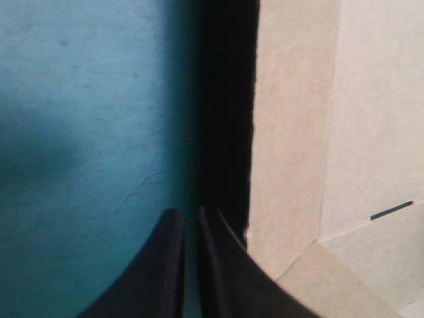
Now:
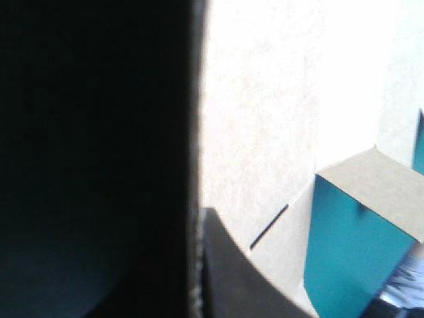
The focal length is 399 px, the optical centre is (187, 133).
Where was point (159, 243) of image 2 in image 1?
on the gripper
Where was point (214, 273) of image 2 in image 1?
on the gripper
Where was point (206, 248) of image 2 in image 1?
on the gripper
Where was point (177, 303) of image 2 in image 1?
on the gripper
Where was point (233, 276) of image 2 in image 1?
on the gripper
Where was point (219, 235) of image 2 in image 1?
on the gripper
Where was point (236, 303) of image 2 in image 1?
on the gripper
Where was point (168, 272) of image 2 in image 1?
on the gripper
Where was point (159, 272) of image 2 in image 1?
on the gripper
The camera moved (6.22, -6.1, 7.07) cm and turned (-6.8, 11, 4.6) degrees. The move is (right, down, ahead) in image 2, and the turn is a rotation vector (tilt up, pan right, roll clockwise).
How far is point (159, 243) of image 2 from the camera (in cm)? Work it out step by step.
In image 1: it moves with the camera, so can't triangulate
Depth by eye: about 9.3 cm
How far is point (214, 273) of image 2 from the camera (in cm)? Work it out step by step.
In image 1: it moves with the camera, so can't triangulate
Depth by eye: about 8.1 cm
